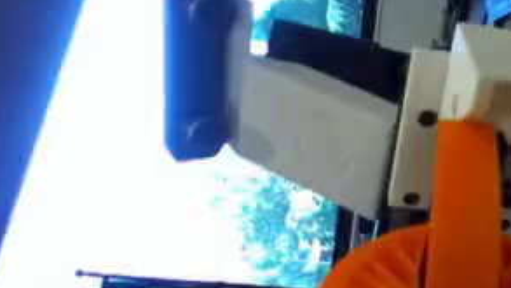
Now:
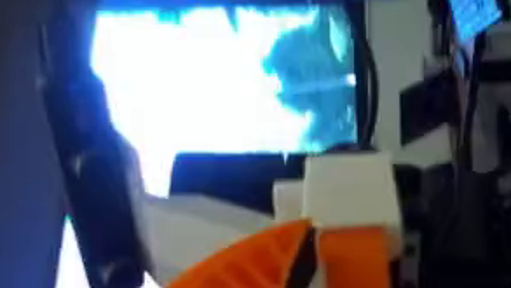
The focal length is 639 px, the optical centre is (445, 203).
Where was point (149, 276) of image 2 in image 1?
[229, 145]
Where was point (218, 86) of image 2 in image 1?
hidden
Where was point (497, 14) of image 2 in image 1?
out of view
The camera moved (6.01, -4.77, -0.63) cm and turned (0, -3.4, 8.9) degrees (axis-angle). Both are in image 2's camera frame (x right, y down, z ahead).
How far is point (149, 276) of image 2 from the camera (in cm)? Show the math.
Match in image 1: (229, 145)
Lens distortion: small
Corrected for the turn = (229, 145) rotated by (0, 3.4, -8.9) degrees = (264, 177)
Disparity in x = 264 - 149 = 115 px
Pixels from centre = 264 - 445 = -181 px
Depth = (focal length · move right - pixels from centre · move ahead) / disparity = (639 · 6.01 - (-181) · (-0.63)) / 115 = (3840.39 - 114.03) / 115 = 3726.36 / 115 = 32.4 cm
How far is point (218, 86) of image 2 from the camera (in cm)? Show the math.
Match in image 1: hidden, so can't triangulate
Estimated depth ≈ 282.9 cm
